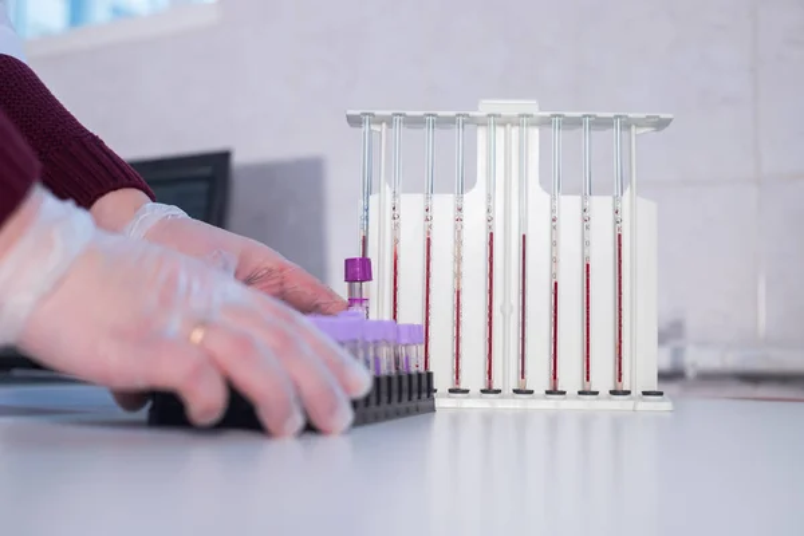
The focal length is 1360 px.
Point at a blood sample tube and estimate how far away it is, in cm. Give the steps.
Location: (358, 283)
Opposite edges: (357, 257), (363, 316)
Apparent size = √((363 − 357)² + (316 − 257)²) = 59 px
Actual size ≈ 3.2 cm
Distance from the camera = focal length × actual size ÷ apparent size = 1360 × 3.2 ÷ 59 = 73.8 cm
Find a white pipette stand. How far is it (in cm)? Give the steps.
Location: (535, 272)
Opposite edges: (390, 111), (645, 409)
Apparent size = √((645 − 390)² + (409 − 111)²) = 392 px
Actual size ≈ 22.9 cm
Distance from the camera = focal length × actual size ÷ apparent size = 1360 × 22.9 ÷ 392 = 79.4 cm
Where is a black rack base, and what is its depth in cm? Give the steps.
Location: (367, 408)
Opposite edges: (148, 418), (432, 397)
Apparent size = √((432 − 148)² + (418 − 397)²) = 285 px
Actual size ≈ 13.8 cm
Distance from the camera = focal length × actual size ÷ apparent size = 1360 × 13.8 ÷ 285 = 65.9 cm
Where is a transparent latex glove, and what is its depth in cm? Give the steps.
Location: (233, 256)
Opposite edges: (137, 213), (343, 307)
Apparent size = √((343 − 137)² + (307 − 213)²) = 226 px
Actual size ≈ 13.6 cm
Distance from the camera = focal length × actual size ÷ apparent size = 1360 × 13.6 ÷ 226 = 81.8 cm
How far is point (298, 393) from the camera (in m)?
0.568
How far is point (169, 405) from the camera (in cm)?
63.1
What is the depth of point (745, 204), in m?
1.023
